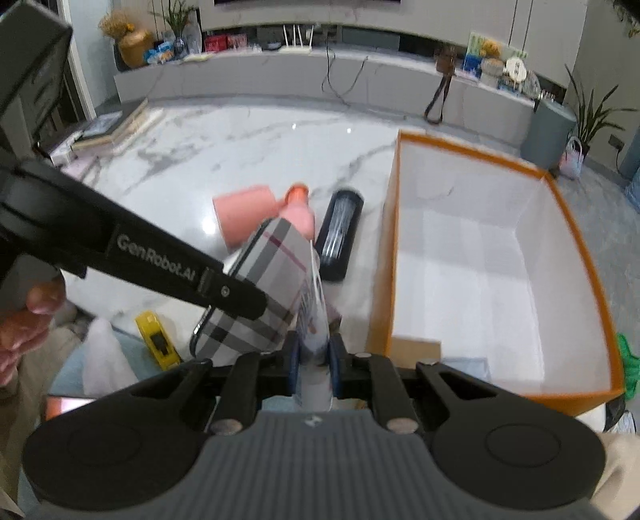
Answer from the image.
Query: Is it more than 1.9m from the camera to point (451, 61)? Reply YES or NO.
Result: NO.
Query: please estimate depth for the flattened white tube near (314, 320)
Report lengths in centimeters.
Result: 12.6cm.
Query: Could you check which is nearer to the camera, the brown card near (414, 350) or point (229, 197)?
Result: The brown card near (414, 350).
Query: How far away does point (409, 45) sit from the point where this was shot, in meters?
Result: 1.445m.
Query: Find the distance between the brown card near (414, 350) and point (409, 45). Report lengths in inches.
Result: 78.4in.
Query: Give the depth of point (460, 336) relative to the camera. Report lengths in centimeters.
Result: 28.9cm.
